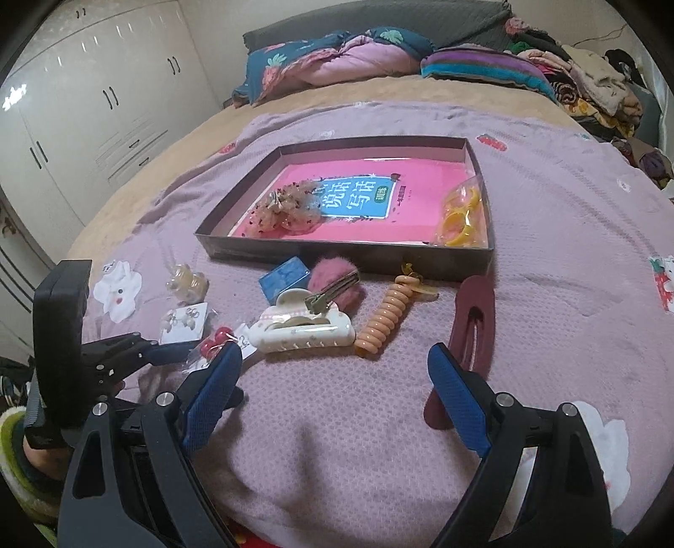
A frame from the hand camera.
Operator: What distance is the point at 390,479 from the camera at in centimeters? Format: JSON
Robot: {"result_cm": 12.0}
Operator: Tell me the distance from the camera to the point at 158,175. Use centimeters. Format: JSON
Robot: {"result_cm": 74.4}
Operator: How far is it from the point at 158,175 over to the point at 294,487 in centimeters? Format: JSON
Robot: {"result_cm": 102.4}
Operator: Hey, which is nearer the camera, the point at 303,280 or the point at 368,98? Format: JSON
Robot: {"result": "point at 303,280"}
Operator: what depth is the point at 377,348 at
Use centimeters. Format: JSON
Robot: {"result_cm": 17.4}
